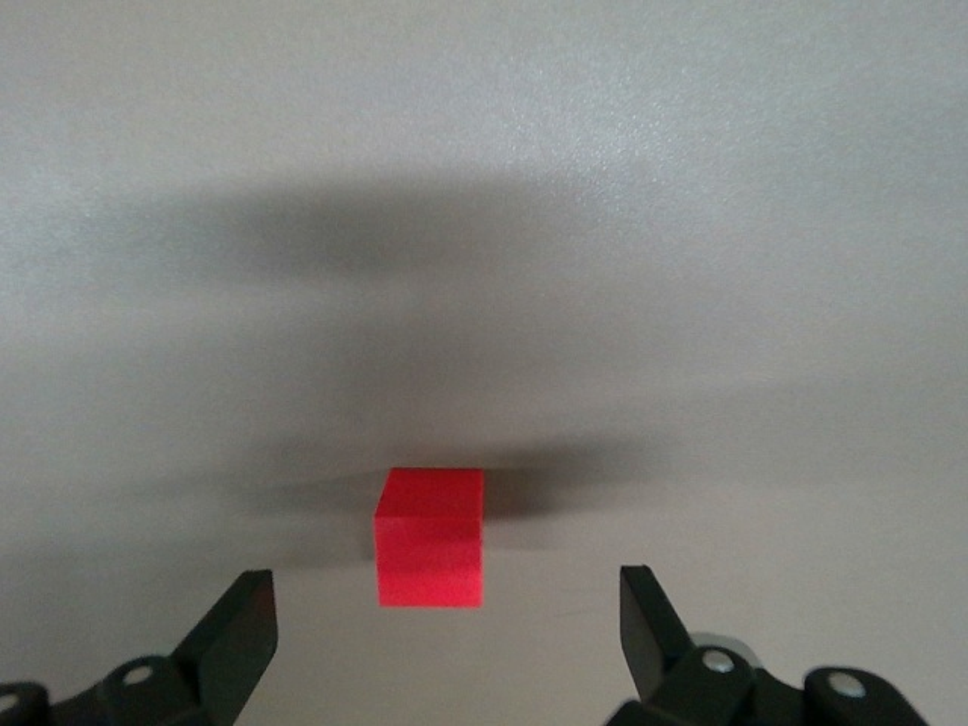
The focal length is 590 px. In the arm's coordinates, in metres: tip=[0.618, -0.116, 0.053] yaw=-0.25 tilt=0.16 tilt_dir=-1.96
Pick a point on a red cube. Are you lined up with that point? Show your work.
Red cube: pixel (428, 521)
Going straight down, the gripper lands at: (455, 525)
Gap right in the picture ≈ -0.009 m
Gap up in the picture ≈ 0.002 m
Picture right, in the arm's axes = (cos(yaw), sin(yaw)) = (cos(-0.25), sin(-0.25)) = (0.969, -0.247)
Picture up, in the arm's axes = (-sin(yaw), cos(yaw)) = (0.247, 0.969)
Move = gap right × picture right + gap up × picture up = -0.009 × (0.969, -0.247) + 0.002 × (0.247, 0.969) = (-0.008, 0.004) m
Goal = tip + move = (0.618, -0.116) + (-0.008, 0.004) = (0.610, -0.112) m
Distance to move = √((-0.008)² + 0.004²) = 0.009 m
Lined up (within 0.02 m)? 0.009 < 0.02, so yes
